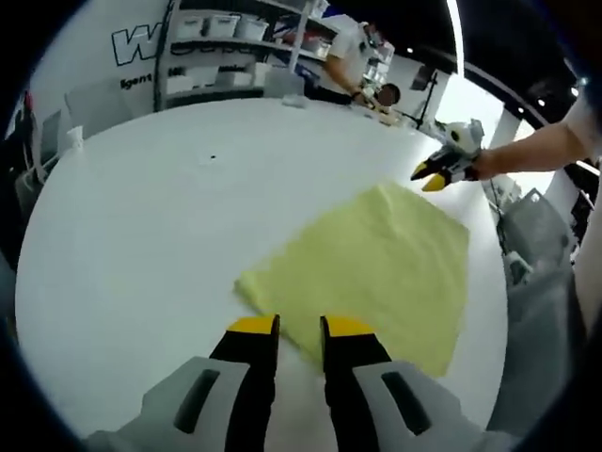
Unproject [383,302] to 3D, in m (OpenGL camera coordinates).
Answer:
(0.076, -0.074, -0.172)

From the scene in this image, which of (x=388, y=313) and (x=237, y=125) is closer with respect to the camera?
(x=388, y=313)

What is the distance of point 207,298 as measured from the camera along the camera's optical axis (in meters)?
0.15

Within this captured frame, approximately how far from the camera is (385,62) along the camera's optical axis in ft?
10.97

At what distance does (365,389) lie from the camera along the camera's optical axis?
0.05 metres

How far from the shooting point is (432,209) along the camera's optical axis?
341 millimetres

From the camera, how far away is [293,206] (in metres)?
0.26

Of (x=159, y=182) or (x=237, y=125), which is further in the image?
(x=237, y=125)

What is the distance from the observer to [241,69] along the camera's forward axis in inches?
77.18

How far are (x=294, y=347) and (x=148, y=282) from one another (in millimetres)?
143

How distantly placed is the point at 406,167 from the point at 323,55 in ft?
8.99

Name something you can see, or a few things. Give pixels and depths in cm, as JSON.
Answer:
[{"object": "white table", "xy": [141, 207], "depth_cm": 19.7}]

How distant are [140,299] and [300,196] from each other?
234 mm

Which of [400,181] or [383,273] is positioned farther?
[400,181]

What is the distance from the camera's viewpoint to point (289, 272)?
0.585ft

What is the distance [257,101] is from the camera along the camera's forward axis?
2.642 ft

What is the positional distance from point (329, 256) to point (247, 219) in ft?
0.33

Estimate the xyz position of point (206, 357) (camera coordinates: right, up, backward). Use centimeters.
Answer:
(-7.3, -9.7, -11.1)
